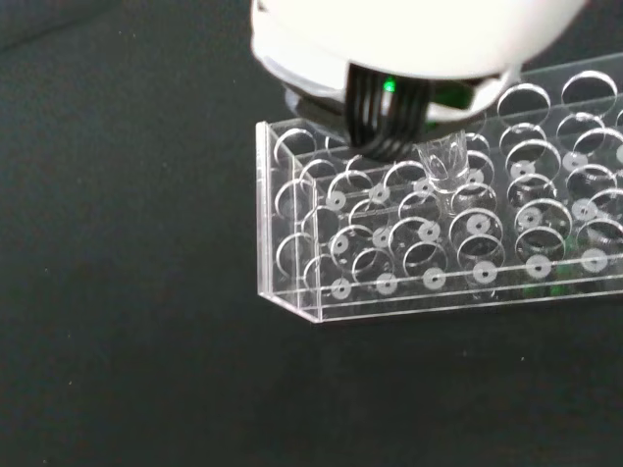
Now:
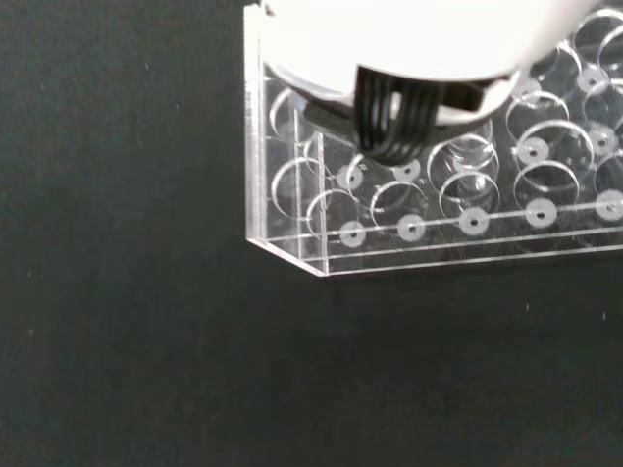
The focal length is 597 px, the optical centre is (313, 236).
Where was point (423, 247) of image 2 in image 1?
[397, 298]
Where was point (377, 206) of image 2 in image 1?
[356, 268]
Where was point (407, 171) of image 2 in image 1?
[383, 238]
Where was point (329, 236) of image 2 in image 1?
[322, 291]
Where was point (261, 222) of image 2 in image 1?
[268, 280]
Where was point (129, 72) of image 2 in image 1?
[153, 167]
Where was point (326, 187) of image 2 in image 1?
[319, 252]
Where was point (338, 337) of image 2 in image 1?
[331, 376]
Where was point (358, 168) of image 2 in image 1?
[345, 235]
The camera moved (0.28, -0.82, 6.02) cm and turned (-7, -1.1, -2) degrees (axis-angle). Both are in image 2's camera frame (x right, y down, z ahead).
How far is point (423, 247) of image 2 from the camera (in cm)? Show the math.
In image 1: (397, 298)
Lens distortion: small
Without the rotation = (397, 298) rotated by (7, 1.1, 2) degrees = (407, 228)
Shift in y = 228 - 247 = -19 px
Pixels from centre = 228 - 236 = -8 px
Depth = (focal length * move down - pixels from centre * move ahead) / shift = (597 * (-0.82) - (-8) * 6.02) / (-19) = (-489.54 - (-48.16)) / (-19) = -441.38 / (-19) = 23.2 cm
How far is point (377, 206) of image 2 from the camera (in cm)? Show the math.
In image 1: (356, 268)
Lens distortion: small
Without the rotation = (356, 268) rotated by (7, 1.1, 2) degrees = (368, 197)
Shift in x = 368 - 377 = -9 px, too small to triangulate
Estimated depth: about 24.0 cm
